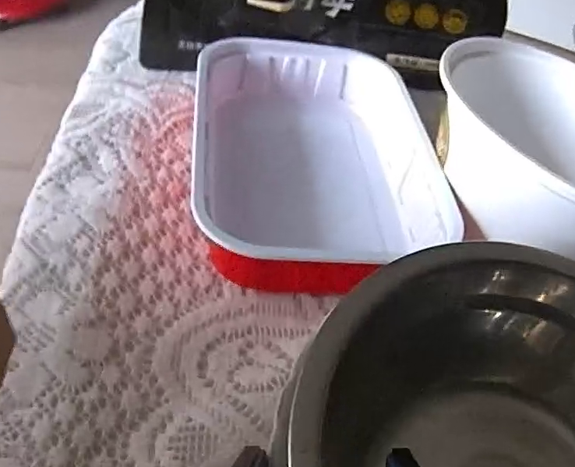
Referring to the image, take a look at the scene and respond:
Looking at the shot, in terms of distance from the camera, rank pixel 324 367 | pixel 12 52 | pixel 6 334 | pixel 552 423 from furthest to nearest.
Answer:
pixel 12 52 > pixel 552 423 > pixel 324 367 > pixel 6 334

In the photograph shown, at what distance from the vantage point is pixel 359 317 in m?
0.171

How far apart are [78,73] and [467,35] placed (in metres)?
0.923

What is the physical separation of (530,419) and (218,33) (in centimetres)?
28.1

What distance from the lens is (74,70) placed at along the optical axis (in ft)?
3.625

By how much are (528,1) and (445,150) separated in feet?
5.147

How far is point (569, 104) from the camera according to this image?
12.44 inches

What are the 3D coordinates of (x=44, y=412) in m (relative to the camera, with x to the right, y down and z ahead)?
(-0.091, 0.062, 0.194)

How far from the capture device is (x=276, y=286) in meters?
0.244

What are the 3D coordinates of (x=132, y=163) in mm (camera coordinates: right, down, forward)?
(-80, -38, 294)

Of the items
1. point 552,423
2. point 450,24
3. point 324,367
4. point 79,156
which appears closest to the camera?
point 324,367

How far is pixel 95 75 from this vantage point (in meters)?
0.358

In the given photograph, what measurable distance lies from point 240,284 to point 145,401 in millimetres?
66

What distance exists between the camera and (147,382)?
0.213m

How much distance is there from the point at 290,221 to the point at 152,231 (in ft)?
0.219

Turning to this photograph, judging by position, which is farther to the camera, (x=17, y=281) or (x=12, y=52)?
(x=12, y=52)

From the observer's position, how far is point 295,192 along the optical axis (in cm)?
30.1

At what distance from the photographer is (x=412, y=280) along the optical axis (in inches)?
7.30

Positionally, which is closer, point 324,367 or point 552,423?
point 324,367

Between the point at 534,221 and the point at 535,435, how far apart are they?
0.308 ft

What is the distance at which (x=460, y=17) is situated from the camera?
0.368m

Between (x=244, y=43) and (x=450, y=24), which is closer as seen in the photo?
(x=244, y=43)

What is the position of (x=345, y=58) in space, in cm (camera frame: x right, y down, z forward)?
(3.4, -10.9, 34.8)
